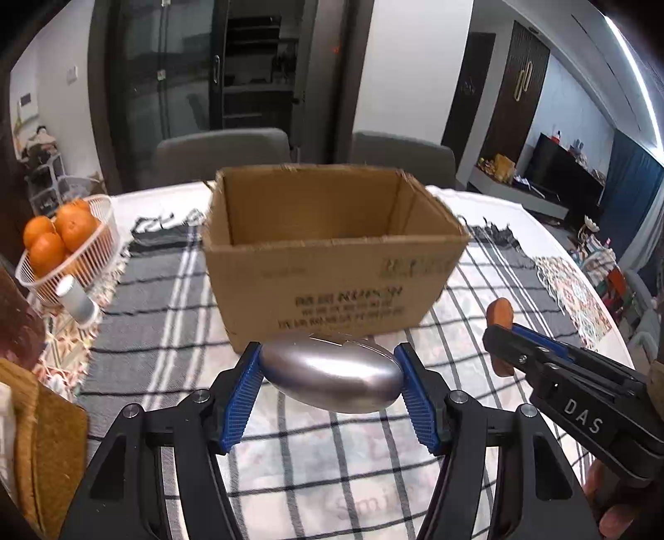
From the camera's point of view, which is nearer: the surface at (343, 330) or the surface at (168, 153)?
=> the surface at (343, 330)
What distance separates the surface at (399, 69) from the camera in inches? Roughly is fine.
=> 39 in
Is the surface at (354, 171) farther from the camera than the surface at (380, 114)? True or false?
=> false
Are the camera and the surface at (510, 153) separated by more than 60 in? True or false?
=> true
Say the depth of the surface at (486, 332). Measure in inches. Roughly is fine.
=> 5 in
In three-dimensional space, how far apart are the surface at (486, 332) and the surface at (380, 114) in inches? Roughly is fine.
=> 56 in
